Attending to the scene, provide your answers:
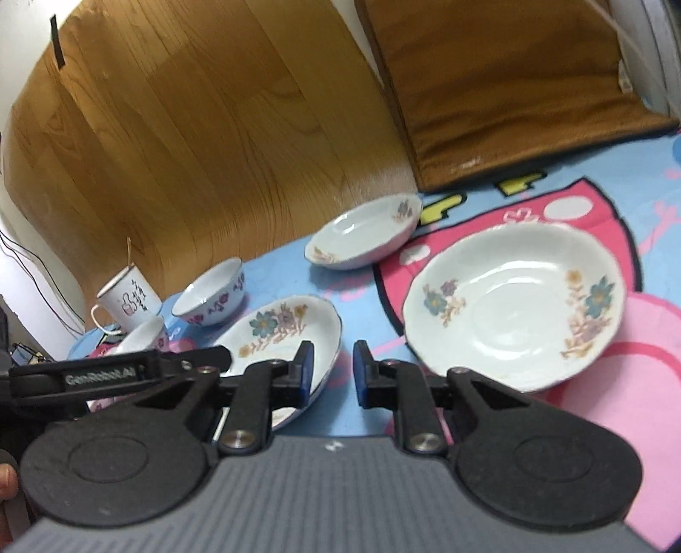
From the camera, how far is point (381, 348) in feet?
0.670

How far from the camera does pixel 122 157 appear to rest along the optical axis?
40.2 cm

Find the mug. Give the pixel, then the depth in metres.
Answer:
[128,298], 0.408 metres

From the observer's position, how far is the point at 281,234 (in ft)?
1.476

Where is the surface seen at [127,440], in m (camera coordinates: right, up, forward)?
(-0.042, -0.034, 0.048)

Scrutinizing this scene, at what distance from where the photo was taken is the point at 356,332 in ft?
0.756

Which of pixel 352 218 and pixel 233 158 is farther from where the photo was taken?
pixel 233 158

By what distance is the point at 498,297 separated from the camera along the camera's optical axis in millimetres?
175

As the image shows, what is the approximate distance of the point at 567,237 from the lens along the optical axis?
15.4 centimetres

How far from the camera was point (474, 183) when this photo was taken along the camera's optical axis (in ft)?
1.012

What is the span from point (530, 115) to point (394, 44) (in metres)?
0.186

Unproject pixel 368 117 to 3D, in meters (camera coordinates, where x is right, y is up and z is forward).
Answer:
(0.045, 0.197, 0.363)

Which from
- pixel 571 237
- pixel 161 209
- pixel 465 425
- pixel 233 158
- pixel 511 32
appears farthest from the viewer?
pixel 161 209

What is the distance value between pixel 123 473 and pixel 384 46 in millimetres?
401

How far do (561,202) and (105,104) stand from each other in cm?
59.5

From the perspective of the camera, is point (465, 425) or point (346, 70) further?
point (346, 70)

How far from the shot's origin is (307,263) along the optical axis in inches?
14.39

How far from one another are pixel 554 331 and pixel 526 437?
0.385ft
